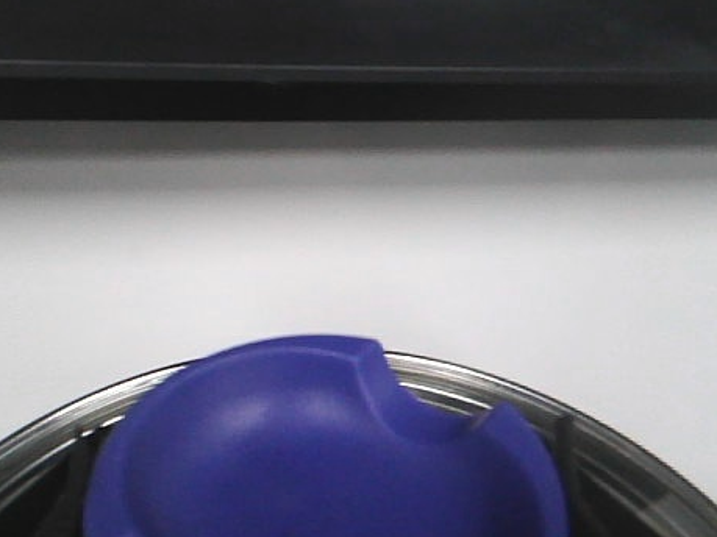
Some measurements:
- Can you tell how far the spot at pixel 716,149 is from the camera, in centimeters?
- The camera is 45.8 cm from the spot at pixel 716,149.
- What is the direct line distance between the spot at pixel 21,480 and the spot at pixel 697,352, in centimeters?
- My estimate is 44.6 cm.
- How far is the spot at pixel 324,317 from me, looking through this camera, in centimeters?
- It's about 42.8 cm away.
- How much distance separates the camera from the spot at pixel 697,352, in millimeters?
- Somewhere near 501 mm.
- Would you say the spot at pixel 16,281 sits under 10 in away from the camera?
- no
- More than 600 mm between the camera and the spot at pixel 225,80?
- no
